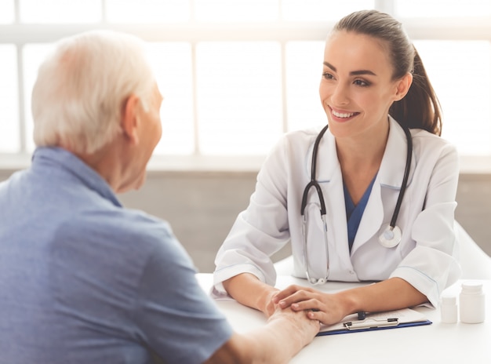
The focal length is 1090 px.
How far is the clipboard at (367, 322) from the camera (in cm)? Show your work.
Endpoints: (318, 333), (432, 322)
True size ~ 20.6 cm
Size in the image = sqrt((432 - 318)**2 + (333 - 322)**2) = 115 px
Distance from the camera = focal length * true size / size in the image = 1090 * 20.6 / 115 = 195.3 cm
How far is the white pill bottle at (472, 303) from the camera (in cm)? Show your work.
Endpoints: (472, 282), (472, 323)
True size ~ 7.5 cm
Size in the image = 323 - 282 = 41 px
Distance from the camera = focal length * true size / size in the image = 1090 * 7.5 / 41 = 199.4 cm
